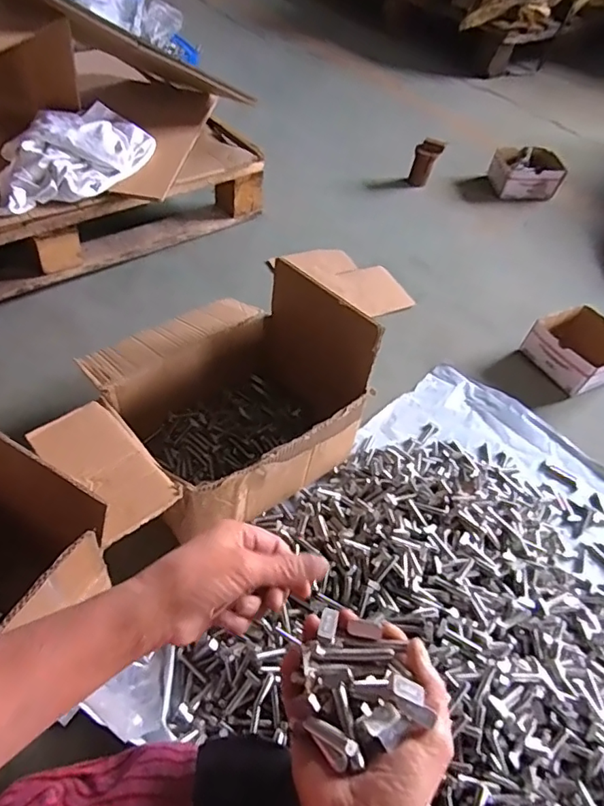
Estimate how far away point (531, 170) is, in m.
1.492
